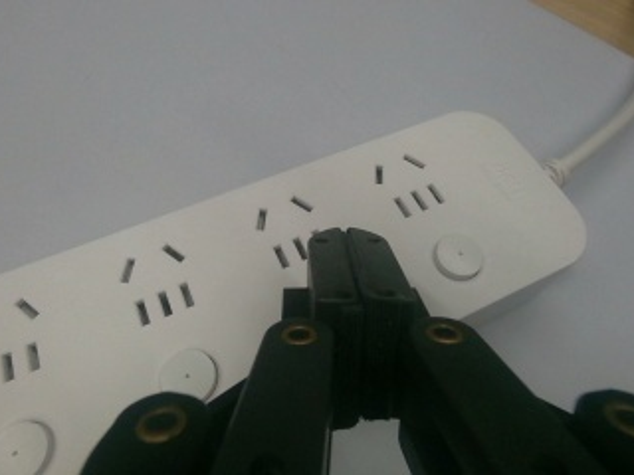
Operator: depth from camera for the surface at (633, 62)
Answer in a sentence.
Robot: The camera is 22.9 cm from the surface at (633, 62).
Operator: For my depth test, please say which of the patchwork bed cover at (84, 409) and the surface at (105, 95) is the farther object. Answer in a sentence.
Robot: I can't spot any patchwork bed cover.
Operator: The strip at (205, 297) and the surface at (341, 157): how much farther off is the second one? Answer in a sentence.
Robot: The surface at (341, 157) is farther by 2.7 cm.
Operator: Which has the larger depth value, the round button at (456, 256) or the surface at (16, 442)? Answer in a sentence.
Robot: It's the round button at (456, 256).
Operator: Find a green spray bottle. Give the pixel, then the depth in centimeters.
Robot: There isn't a green spray bottle in this view.
